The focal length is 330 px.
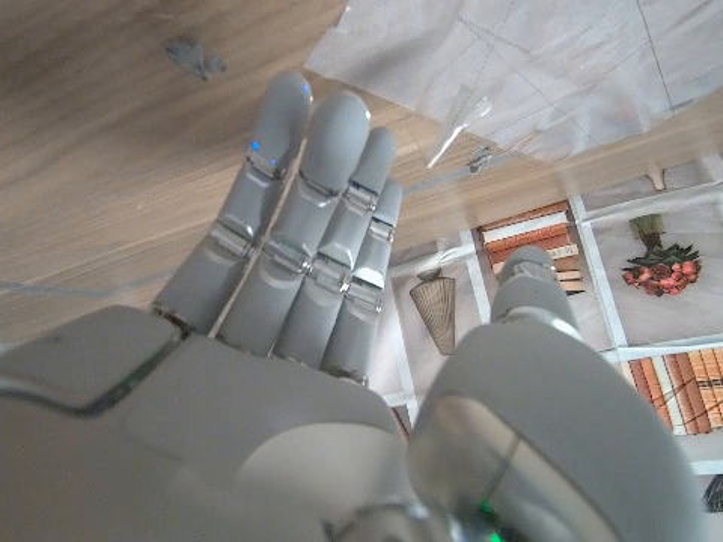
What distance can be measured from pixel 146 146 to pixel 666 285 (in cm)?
67.8

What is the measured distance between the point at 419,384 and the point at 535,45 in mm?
490

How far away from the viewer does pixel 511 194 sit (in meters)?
0.453

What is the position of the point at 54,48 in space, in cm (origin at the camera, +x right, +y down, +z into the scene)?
(-10.4, -7.0, 10.6)

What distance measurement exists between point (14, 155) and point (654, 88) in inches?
15.54

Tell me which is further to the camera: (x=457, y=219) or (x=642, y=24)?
(x=457, y=219)

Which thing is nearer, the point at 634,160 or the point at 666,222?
the point at 634,160

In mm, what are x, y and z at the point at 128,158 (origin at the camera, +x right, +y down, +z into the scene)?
(-122, -54, 165)

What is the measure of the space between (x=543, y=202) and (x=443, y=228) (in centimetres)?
15.7

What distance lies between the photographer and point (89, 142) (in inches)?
5.79

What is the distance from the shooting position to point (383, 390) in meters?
0.589

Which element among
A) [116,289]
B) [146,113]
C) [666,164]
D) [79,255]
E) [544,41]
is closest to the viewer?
[146,113]

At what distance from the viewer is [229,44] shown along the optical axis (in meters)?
0.127

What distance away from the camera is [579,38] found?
0.620 feet

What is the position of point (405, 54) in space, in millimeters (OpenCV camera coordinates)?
(20, -93, 162)

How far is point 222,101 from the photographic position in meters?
0.151

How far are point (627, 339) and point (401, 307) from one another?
0.336m

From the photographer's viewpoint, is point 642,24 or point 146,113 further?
point 642,24

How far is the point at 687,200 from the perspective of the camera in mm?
550

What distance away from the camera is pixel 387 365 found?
592 mm

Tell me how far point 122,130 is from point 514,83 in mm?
212

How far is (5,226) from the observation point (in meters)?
0.184

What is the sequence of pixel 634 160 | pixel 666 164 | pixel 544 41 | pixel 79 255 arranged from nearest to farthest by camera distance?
pixel 544 41, pixel 79 255, pixel 634 160, pixel 666 164
